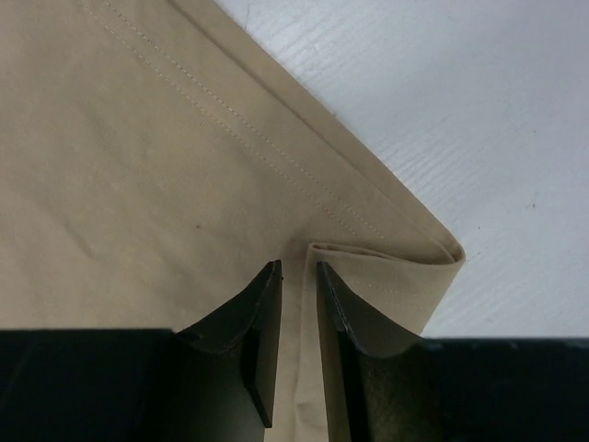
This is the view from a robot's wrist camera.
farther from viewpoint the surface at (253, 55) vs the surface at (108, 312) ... the surface at (108, 312)
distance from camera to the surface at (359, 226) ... 15.7 cm
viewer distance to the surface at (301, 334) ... 17.1 cm
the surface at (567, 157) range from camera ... 15.3 cm
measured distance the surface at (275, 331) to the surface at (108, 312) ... 9.0 cm
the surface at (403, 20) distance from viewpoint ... 13.5 cm
